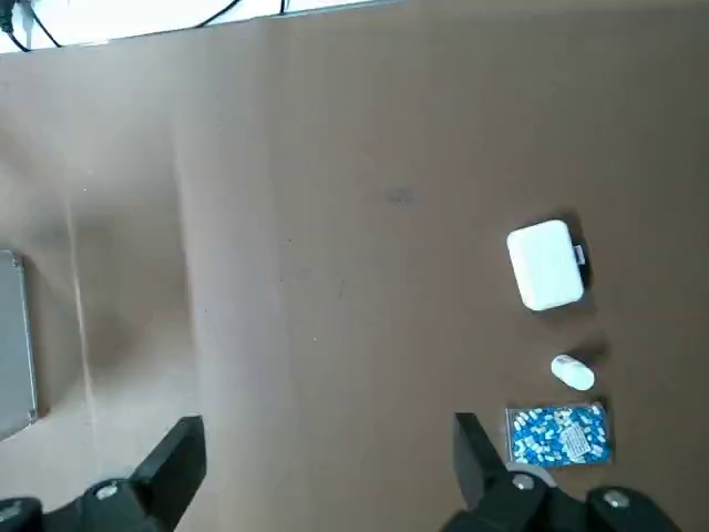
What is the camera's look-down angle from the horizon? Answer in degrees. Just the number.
87
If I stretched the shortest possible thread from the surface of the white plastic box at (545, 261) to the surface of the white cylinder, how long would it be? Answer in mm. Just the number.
70
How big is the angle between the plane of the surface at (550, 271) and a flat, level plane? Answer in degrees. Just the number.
1
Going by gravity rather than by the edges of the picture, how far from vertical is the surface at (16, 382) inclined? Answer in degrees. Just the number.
2
